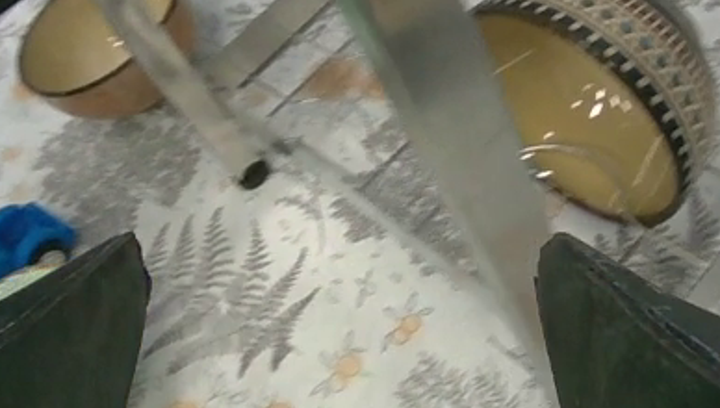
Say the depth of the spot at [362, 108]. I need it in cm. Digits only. 48.8
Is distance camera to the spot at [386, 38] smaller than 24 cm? Yes.
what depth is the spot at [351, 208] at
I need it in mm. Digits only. 449
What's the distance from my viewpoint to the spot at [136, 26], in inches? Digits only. 13.6
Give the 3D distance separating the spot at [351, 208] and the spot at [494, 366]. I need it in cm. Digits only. 12.5
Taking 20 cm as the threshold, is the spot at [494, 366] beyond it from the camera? Yes.
